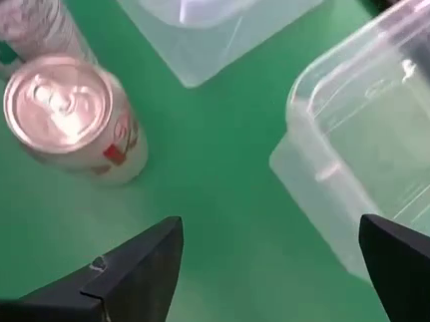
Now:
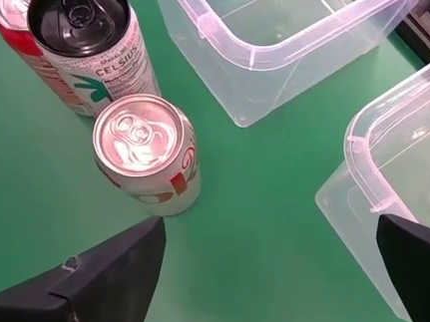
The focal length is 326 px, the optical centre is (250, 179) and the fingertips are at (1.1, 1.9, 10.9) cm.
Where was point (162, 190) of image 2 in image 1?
[96, 164]
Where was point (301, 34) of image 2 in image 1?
out of view
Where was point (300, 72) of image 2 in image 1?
[246, 27]
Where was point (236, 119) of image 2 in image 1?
[184, 78]
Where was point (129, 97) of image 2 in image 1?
[42, 59]
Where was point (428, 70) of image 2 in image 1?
[382, 19]
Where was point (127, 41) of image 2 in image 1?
out of view
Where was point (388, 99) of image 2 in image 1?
[336, 55]
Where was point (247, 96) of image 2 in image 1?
[190, 55]
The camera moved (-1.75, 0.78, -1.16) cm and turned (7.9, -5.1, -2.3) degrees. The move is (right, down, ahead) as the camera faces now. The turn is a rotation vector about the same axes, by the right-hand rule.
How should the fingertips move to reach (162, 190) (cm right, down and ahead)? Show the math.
In image 1: (96, 164)
Lens distortion: small
Corrected for the turn = (96, 164) rotated by (-7.9, 5.1, 2.3) degrees = (130, 203)
Disparity in x = 130 - 162 = -32 px
Pixels from centre = 130 - 250 = -120 px
Depth = (focal length * move right - pixels from centre * move ahead) / disparity = (326 * (-1.75) - (-120) * (-1.16)) / (-32) = (-570.5 - 139.2) / (-32) = -709.7 / (-32) = 22.2 cm
Right of the camera = (x - centre x) * depth / focal length = (162 - 250) * 22.2 / 326 = -6.0 cm
Down from the camera = (y - centre y) * depth / focal length = (190 - 179) * 22.2 / 326 = 0.7 cm
From the fingertips = (right, down, depth) - fingertips = (-6.0, 0.7, 22.2) - (1.1, 1.9, 10.9) = (-7.1, -1.2, 11.3) cm
Would the fingertips close on that exact spot? no
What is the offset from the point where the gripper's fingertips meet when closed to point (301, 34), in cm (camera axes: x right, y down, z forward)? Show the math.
In image 1: out of view, so can't triangulate
Estimated depth ~ 19.9 cm
Right of the camera ~ 3.2 cm
Down from the camera ~ -9.0 cm
From the fingertips = (right, down, depth) - fingertips = (3.2, -9.0, 19.9) - (1.1, 1.9, 10.9) = (2.1, -10.9, 9.0) cm
Would the fingertips close on that exact spot? no
